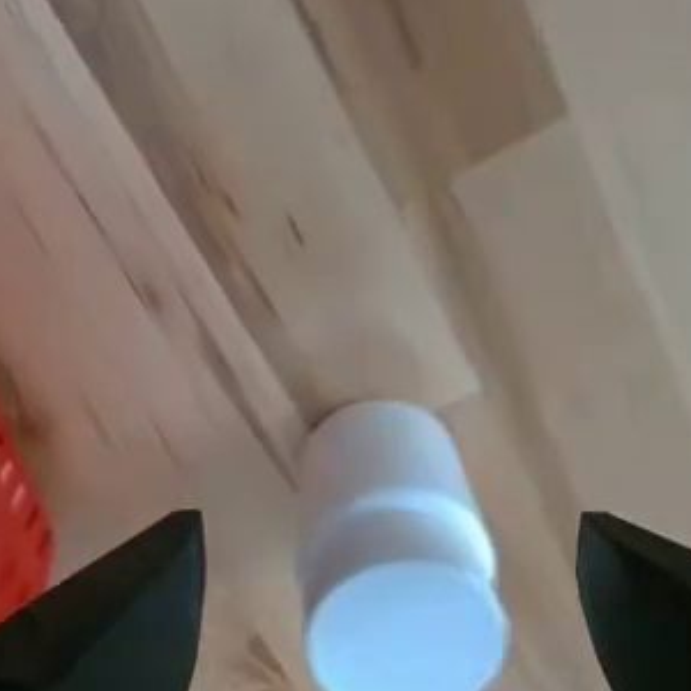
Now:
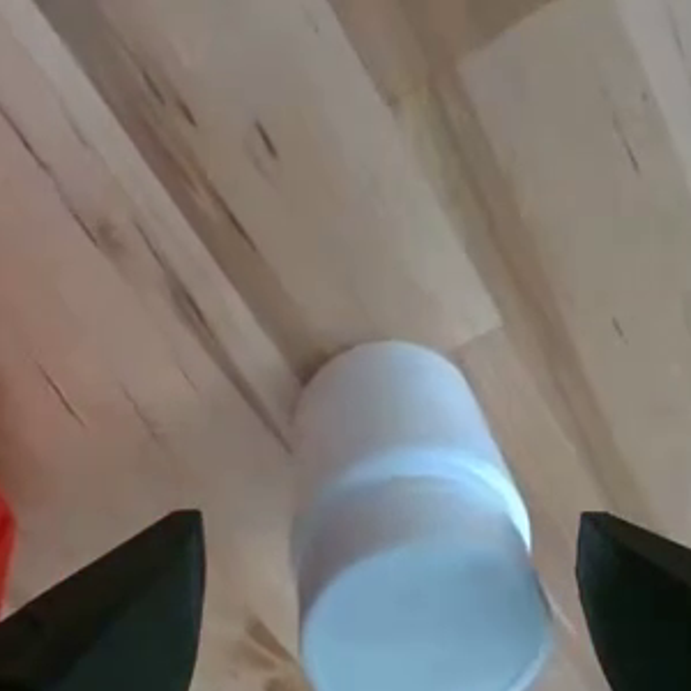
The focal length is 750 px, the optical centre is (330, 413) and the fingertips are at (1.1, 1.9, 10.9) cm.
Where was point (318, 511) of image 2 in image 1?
[320, 537]
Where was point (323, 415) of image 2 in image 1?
[327, 457]
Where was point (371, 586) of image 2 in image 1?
[366, 596]
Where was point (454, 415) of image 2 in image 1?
[437, 463]
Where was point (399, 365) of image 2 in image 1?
[394, 420]
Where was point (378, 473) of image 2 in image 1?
[373, 507]
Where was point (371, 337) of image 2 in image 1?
[372, 395]
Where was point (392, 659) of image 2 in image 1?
[378, 655]
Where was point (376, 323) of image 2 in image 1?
[376, 384]
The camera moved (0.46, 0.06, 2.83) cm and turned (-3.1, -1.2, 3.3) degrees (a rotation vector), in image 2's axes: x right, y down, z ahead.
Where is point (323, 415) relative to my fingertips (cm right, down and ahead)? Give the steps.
Match in image 1: (327, 457)
Lens distortion: small
Without the rotation = (327, 457) rotated by (3.1, 1.2, -3.3) degrees = (344, 416)
Parallax in x = 344 - 323 = 21 px
Pixels from centre = 344 - 330 = 14 px
Depth = (focal length * move right - pixels from centre * move ahead) / parallax = (750 * 0.46 - 14 * 2.83) / 21 = (345 - 39.62) / 21 = 305.38 / 21 = 14.5 cm
Right of the camera = (x - centre x) * depth / focal length = (323 - 330) * 14.5 / 750 = -0.1 cm
Down from the camera = (y - centre y) * depth / focal length = (415 - 413) * 14.5 / 750 = 0.0 cm
From the fingertips = (right, down, depth) - fingertips = (-0.1, 0.0, 14.5) - (1.1, 1.9, 10.9) = (-1.2, -1.9, 3.6) cm
Between the fingers? no
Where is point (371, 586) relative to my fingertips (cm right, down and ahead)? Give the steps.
Match in image 1: (366, 596)
Lens distortion: small
Without the rotation = (366, 596) rotated by (3.1, 1.2, -3.3) degrees = (390, 551)
Parallax in y = 551 - 586 = -35 px
Pixels from centre = 551 - 413 = 138 px
Depth = (focal length * move down - pixels from centre * move ahead) / parallax = (750 * 0.06 - 138 * 2.83) / (-35) = (45 - 390.54) / (-35) = -345.54 / (-35) = 9.9 cm
Right of the camera = (x - centre x) * depth / focal length = (371 - 330) * 9.9 / 750 = 0.5 cm
Down from the camera = (y - centre y) * depth / focal length = (586 - 413) * 9.9 / 750 = 2.3 cm
From the fingertips = (right, down, depth) - fingertips = (0.5, 2.3, 9.9) - (1.1, 1.9, 10.9) = (-0.6, 0.4, -1.0) cm
Between the fingers? yes
